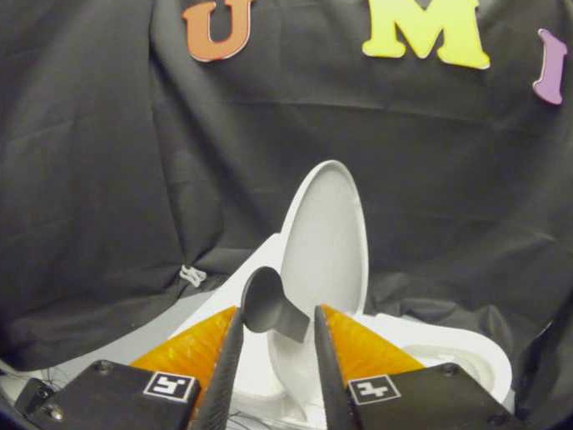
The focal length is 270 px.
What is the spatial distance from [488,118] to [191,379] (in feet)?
3.118

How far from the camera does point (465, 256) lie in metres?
0.899

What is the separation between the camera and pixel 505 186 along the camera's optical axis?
69.4 cm

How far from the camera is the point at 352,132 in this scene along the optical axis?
2.803 ft

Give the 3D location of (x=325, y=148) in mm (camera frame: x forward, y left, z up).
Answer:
(933, -139, 272)

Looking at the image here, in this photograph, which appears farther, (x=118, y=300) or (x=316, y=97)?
(x=118, y=300)

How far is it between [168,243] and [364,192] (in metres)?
1.017

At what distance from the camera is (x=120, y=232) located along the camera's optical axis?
1082mm

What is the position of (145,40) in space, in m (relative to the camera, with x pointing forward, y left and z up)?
(0.852, 0.669, 0.926)

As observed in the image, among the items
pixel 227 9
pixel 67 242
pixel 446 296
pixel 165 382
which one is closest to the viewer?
pixel 165 382

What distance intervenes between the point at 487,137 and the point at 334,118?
0.537 metres

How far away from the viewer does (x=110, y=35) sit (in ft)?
2.272

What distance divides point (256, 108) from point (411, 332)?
98.0cm

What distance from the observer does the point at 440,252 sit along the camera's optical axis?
3.127 ft

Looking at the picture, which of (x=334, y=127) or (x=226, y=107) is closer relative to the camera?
(x=334, y=127)

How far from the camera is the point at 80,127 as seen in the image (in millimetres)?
802

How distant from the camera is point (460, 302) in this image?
0.996 m
